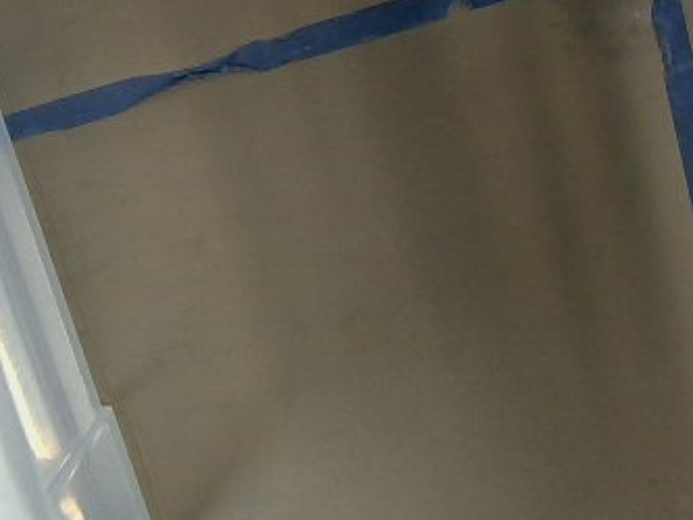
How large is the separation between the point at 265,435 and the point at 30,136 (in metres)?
0.130

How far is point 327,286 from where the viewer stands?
0.325 meters

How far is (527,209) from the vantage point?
31.1 cm

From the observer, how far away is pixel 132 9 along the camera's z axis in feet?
1.001

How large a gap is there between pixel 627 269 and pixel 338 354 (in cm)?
10.1

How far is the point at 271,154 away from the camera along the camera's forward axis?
1.031ft

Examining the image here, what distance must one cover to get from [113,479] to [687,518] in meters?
0.203

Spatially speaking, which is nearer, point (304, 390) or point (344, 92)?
point (344, 92)

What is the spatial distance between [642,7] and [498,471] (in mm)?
164

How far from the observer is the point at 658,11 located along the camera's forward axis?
0.290 metres

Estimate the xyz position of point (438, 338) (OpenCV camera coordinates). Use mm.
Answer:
(31, 26, 327)

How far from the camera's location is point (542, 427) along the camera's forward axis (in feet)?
1.092

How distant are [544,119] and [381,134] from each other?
0.052m

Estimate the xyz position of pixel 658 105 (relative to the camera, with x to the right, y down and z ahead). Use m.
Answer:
(0.098, -0.049, 0.298)

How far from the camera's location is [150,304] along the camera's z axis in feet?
1.092

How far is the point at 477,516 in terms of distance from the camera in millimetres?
345

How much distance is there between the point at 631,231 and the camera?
31.0 centimetres

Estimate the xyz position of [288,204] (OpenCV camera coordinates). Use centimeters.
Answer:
(-1.9, -1.8, 31.8)

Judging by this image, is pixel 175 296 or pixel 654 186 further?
pixel 175 296

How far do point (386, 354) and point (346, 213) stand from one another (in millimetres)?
51

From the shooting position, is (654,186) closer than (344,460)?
Yes
